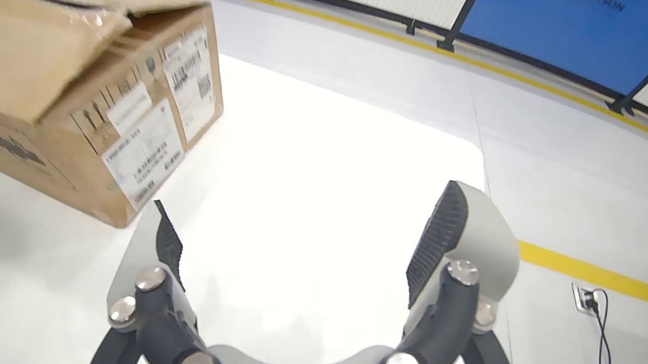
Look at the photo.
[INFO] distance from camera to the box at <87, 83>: 0.214 m
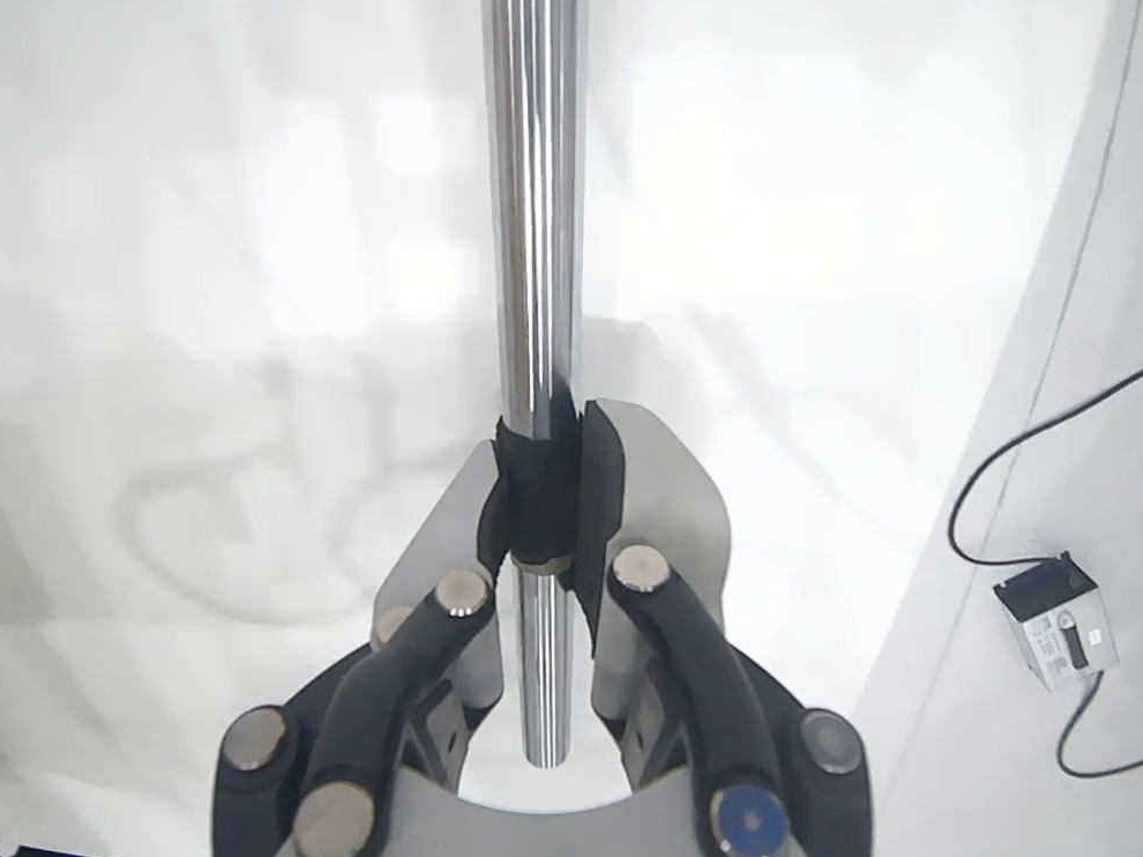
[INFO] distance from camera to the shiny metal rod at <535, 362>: 0.100 m
